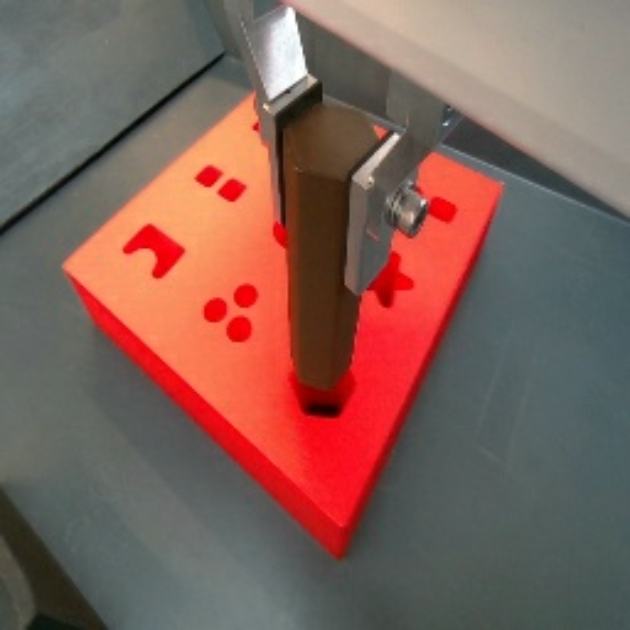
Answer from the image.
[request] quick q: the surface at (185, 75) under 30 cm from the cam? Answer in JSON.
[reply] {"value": false}
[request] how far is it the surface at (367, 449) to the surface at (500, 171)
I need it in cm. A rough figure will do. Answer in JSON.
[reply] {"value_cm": 29}
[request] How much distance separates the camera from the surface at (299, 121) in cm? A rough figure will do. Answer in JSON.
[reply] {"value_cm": 13}
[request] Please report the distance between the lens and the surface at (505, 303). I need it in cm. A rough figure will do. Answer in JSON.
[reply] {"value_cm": 30}
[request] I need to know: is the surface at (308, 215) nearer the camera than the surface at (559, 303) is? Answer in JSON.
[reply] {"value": true}
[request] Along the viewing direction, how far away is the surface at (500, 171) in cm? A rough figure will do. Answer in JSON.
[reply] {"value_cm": 38}
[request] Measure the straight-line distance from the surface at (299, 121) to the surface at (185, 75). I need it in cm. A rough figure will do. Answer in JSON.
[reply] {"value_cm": 40}
